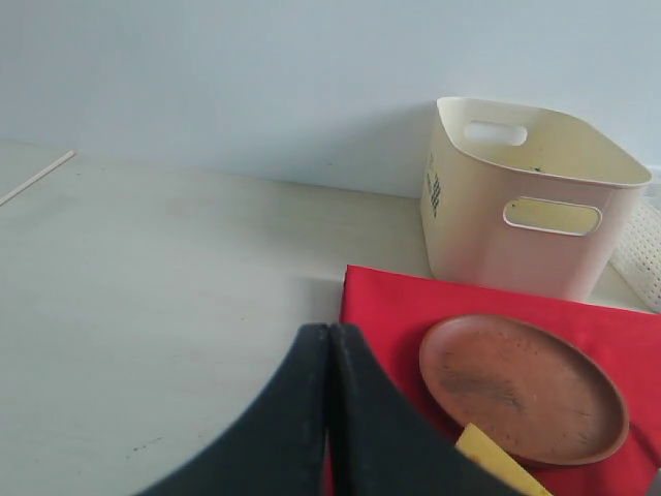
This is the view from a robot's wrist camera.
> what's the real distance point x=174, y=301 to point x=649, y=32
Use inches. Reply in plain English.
Point x=174, y=301 and point x=649, y=32 are 23.6 in apart.
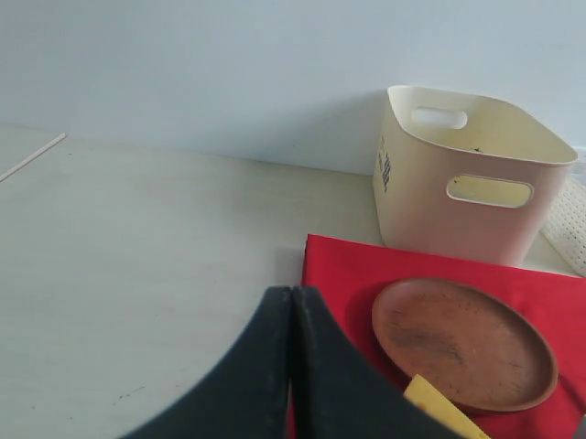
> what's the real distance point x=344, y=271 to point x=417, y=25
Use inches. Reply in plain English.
Point x=344, y=271 and point x=417, y=25 are 13.9 in apart.
